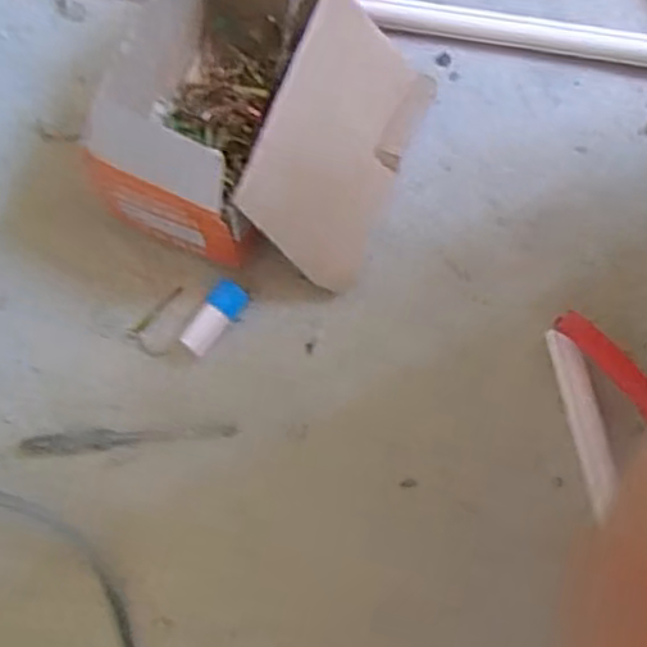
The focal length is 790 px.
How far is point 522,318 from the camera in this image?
0.533 meters

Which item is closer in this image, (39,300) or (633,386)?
(633,386)

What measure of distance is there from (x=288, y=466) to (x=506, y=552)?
149mm

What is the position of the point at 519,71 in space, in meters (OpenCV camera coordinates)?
(0.143, -0.182, 0.586)

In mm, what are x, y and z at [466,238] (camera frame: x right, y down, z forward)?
(100, -58, 552)

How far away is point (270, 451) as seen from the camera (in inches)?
20.05

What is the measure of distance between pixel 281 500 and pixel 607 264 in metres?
0.275

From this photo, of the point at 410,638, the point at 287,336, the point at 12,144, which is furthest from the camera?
the point at 12,144

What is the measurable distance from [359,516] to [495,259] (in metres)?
0.201

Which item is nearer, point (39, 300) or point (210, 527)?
point (210, 527)

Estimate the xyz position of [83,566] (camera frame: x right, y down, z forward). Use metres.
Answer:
(-0.150, 0.154, 0.493)

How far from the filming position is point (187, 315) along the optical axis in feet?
1.769

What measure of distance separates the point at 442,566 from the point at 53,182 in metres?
0.375

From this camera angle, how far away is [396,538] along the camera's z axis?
1.615ft

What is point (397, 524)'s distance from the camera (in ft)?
1.626

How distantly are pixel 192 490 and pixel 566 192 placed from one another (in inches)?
12.99

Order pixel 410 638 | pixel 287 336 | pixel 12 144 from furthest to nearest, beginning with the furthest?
1. pixel 12 144
2. pixel 287 336
3. pixel 410 638

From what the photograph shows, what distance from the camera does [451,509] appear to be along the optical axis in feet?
1.632

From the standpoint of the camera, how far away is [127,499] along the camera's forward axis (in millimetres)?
502

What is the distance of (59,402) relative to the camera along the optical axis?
526 mm

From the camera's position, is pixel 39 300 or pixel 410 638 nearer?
pixel 410 638

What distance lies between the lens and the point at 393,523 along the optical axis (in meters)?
0.495

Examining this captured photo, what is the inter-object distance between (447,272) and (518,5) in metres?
0.221
